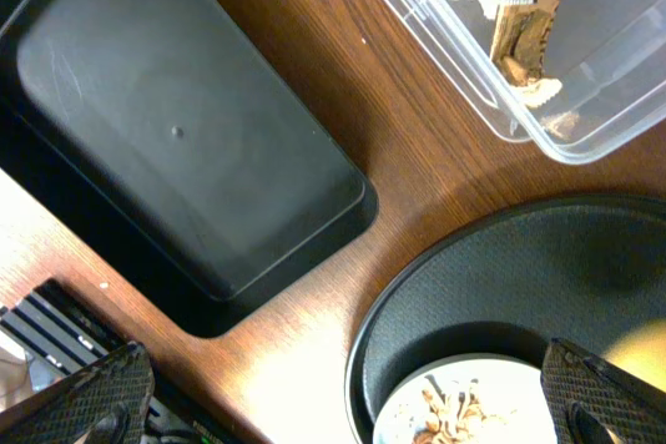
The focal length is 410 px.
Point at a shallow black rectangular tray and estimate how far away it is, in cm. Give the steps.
Position in the image: (122, 101)
Edges: (62, 221), (235, 26)
Span in the image = sqrt((235 - 62)^2 + (221 - 26)^2) = 261 px
Physical span: about 18.3 cm
Depth = focal length * physical span / span in the image = 410 * 18.3 / 261 = 28.7 cm
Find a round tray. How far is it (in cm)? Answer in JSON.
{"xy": [571, 268], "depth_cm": 32.1}
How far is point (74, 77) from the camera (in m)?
0.287
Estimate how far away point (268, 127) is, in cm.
29.3
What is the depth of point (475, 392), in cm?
35.9
